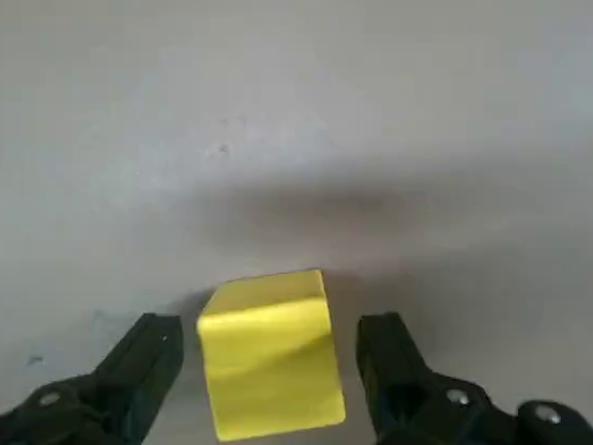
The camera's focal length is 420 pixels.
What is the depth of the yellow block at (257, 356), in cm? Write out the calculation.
Physical size ≈ 4.8 cm
Opposite edges: (204, 365), (333, 344)
Size in pixels = √((333 - 204)² + (365 - 344)²) = 131 px
Distance from the camera = focal length · physical size / size in pixels = 420 · 4.8 / 131 = 15.4 cm
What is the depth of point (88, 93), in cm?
19.3
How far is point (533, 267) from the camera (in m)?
0.196
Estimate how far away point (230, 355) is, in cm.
15.2
